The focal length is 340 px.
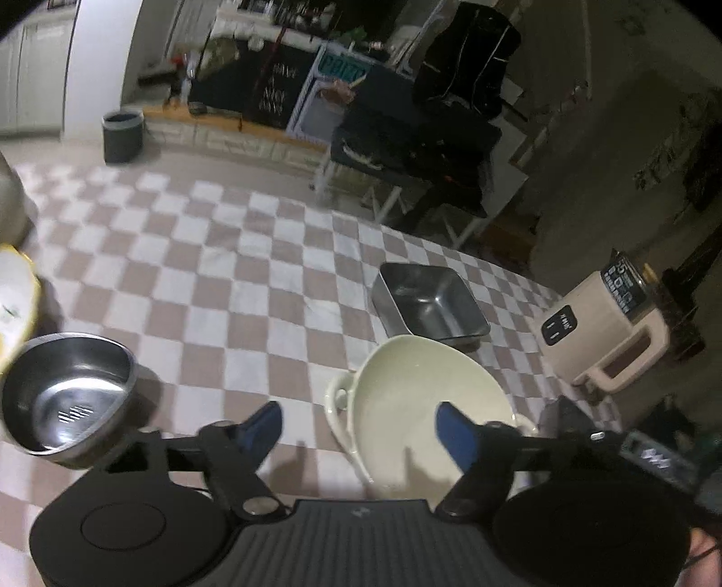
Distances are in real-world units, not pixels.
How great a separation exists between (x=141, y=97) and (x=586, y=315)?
228.3 cm

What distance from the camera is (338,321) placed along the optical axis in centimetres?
34.8

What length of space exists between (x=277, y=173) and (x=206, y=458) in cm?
204.3

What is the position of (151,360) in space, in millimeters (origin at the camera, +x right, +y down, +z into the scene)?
(-171, 25, 237)

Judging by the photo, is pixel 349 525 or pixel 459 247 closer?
pixel 349 525

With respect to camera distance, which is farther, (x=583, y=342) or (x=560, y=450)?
(x=583, y=342)

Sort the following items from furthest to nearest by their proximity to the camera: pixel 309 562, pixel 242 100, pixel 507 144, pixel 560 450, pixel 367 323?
1. pixel 507 144
2. pixel 242 100
3. pixel 367 323
4. pixel 560 450
5. pixel 309 562

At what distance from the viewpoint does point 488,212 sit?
2243 mm

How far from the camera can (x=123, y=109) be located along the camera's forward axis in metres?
1.217

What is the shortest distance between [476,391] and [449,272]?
0.173 m

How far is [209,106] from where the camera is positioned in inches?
57.18

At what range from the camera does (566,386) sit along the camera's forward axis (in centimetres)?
48.5

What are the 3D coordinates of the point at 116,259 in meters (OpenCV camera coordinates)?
(-0.243, -0.070, 0.266)

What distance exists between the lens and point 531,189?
2371 mm

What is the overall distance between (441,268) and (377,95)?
58.47 inches

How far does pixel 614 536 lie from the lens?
0.041m

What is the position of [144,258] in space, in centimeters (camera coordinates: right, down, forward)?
(-21.7, -7.2, 28.3)

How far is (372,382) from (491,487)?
0.221 m

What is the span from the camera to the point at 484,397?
318 mm

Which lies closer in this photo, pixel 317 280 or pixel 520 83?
pixel 317 280

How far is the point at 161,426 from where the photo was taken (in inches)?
8.39

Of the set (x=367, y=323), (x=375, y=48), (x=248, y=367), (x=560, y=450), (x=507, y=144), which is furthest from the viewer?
(x=507, y=144)

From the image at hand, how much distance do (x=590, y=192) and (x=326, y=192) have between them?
207.6 centimetres
